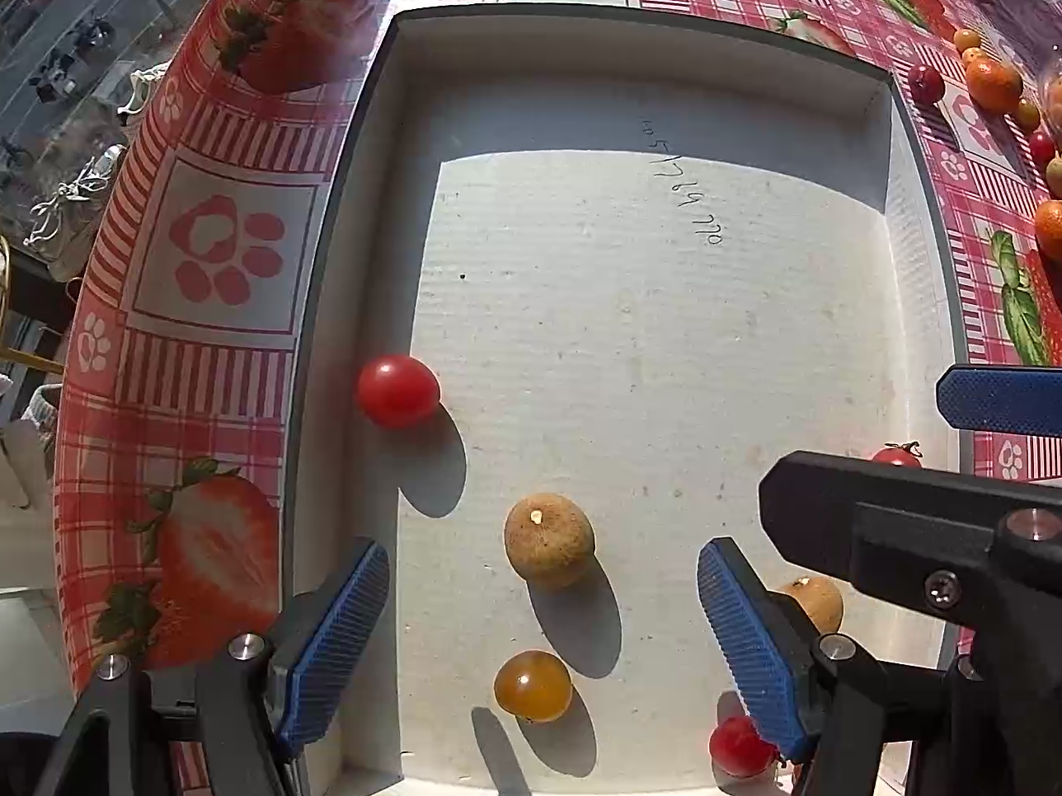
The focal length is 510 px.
dist the white tray at (627, 346) to the red tomato at (397, 390): 7.2 cm
the red tomato at (397, 390) est. width: 2.5 cm
